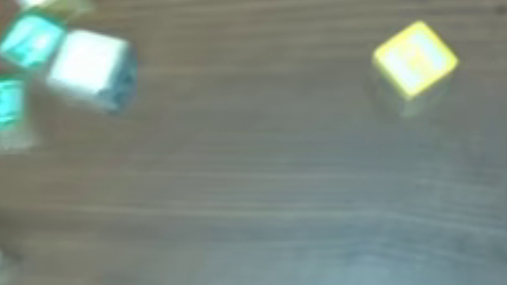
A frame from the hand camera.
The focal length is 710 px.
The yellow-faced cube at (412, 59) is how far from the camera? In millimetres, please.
It's 336 millimetres away.
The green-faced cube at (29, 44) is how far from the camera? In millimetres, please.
It's 374 millimetres away.
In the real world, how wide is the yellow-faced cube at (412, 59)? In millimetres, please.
Best guess: 34 millimetres.
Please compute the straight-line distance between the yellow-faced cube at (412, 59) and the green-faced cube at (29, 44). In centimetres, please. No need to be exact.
Around 20 centimetres, point to point.
